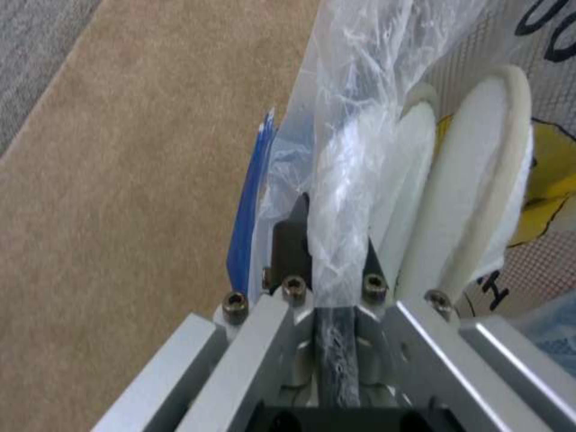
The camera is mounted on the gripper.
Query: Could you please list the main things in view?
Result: Clear plastic, white slippers, a printed bag, something blue, carpet and a metal gripper.
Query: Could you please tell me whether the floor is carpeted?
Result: Yes, it is carpeted.
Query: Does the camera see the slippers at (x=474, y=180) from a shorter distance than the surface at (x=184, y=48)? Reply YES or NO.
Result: YES
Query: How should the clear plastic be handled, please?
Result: Grip it gently and lift it slowly, since thin plastic can tear or snag.
